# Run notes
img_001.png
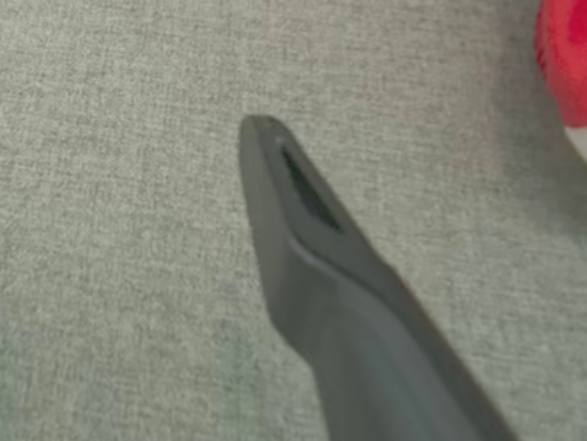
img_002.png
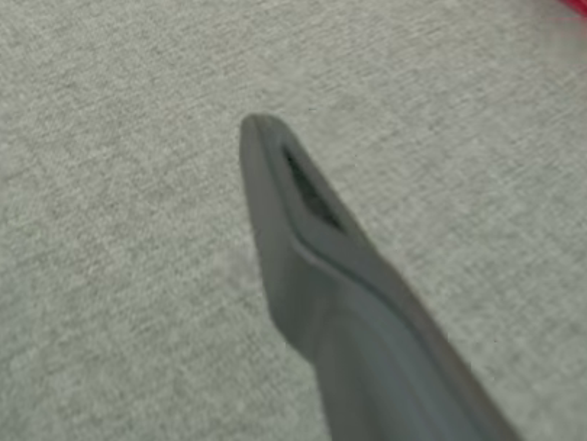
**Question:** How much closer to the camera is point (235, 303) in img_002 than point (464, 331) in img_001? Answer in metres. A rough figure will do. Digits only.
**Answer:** 0.02

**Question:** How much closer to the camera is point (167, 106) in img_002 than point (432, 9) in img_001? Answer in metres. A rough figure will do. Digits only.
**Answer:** 0.04

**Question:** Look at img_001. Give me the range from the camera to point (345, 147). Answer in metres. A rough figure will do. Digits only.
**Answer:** 0.17

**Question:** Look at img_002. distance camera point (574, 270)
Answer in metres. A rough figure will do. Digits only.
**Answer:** 0.17

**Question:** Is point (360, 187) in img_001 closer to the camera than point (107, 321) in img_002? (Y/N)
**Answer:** N.

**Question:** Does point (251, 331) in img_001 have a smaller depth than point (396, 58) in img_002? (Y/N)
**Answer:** Y.

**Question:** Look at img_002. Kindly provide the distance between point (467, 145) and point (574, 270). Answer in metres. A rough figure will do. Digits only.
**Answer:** 0.03

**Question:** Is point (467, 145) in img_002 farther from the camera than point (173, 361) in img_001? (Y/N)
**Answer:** Y.

